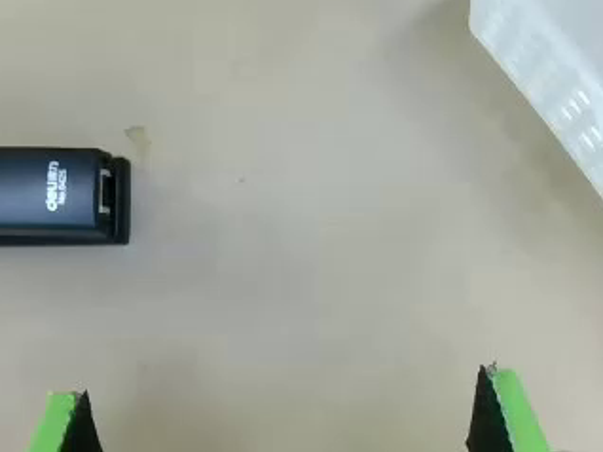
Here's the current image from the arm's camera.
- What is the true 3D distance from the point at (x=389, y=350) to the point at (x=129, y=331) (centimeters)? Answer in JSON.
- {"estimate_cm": 9.7}
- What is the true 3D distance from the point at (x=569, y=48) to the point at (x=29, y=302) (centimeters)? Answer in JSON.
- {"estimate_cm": 21.2}
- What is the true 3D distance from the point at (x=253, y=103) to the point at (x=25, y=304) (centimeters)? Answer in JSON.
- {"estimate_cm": 11.9}
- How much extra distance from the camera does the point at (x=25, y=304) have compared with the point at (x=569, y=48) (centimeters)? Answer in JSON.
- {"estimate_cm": 8.3}
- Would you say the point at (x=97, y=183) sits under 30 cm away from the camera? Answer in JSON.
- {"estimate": true}
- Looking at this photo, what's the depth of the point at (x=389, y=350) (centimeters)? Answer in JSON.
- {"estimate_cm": 24.3}
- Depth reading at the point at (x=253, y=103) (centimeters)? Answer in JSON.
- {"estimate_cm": 25.4}
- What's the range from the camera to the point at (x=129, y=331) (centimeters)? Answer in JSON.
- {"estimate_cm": 25.0}
